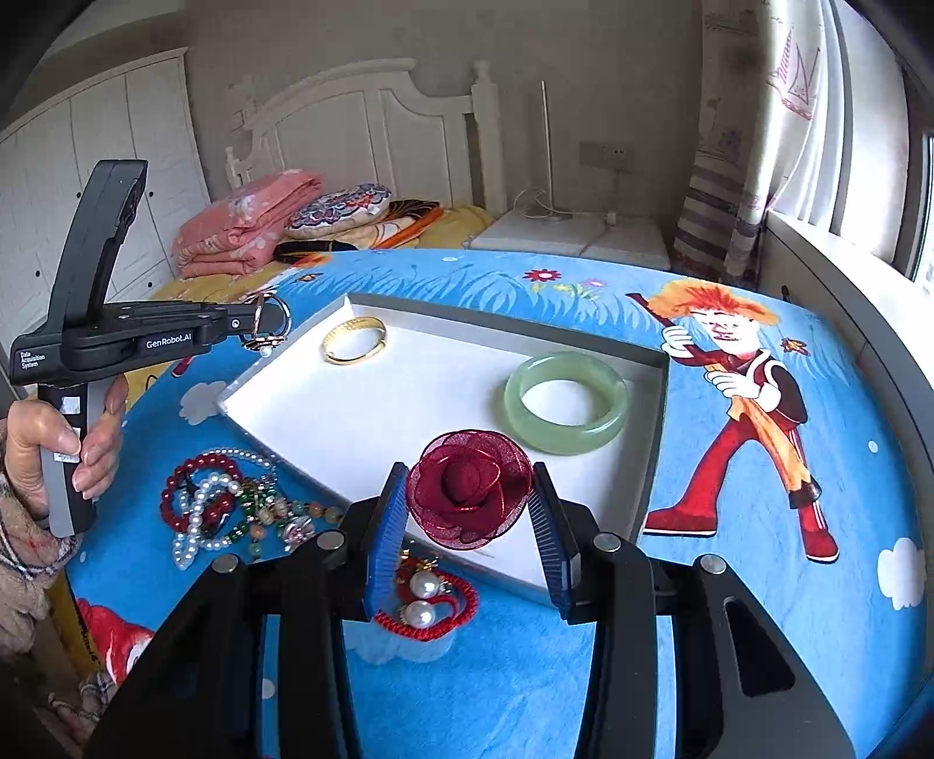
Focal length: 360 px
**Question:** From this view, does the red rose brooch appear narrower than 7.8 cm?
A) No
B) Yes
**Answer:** B)

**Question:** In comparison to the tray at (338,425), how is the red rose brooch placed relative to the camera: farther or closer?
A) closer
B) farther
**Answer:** A)

